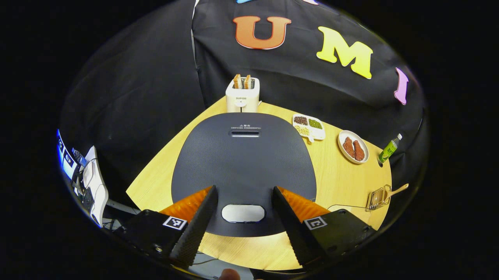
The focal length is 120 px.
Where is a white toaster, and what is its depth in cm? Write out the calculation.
Pixel: (242, 97)
Endpoints: (225, 94), (259, 94)
Size in pixels = 259 − 225 = 34 px
Physical size ≈ 11.0 cm
Distance from the camera = focal length × physical size / size in pixels = 120 × 11.0 / 34 = 38.8 cm
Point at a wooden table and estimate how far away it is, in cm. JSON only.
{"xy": [339, 179], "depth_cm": 31.7}
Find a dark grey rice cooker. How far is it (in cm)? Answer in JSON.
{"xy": [243, 155], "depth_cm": 17.0}
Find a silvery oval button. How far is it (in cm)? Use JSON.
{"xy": [243, 213], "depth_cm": 12.6}
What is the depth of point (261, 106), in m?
0.583
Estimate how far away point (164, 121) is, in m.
0.702
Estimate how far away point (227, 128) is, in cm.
19.6
